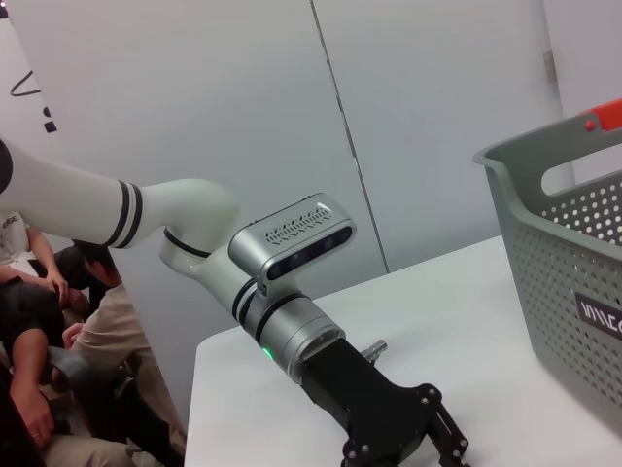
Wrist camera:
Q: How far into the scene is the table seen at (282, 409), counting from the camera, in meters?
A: 0.589 m
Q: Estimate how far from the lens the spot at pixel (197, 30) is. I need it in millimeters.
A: 808 mm
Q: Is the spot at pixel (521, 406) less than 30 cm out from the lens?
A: no
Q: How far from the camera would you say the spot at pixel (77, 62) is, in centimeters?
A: 81.4 cm
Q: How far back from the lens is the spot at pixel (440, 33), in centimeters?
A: 82.2 cm
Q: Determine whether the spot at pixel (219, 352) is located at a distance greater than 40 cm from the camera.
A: yes
